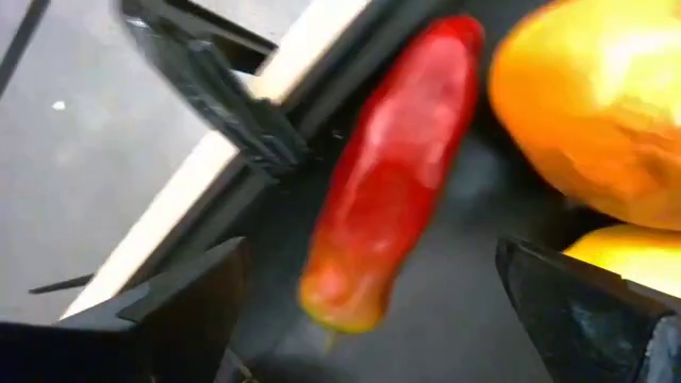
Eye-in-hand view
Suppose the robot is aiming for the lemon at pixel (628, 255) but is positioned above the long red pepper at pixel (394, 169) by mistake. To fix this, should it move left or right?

right

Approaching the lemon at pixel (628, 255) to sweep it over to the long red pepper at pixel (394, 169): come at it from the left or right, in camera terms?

right

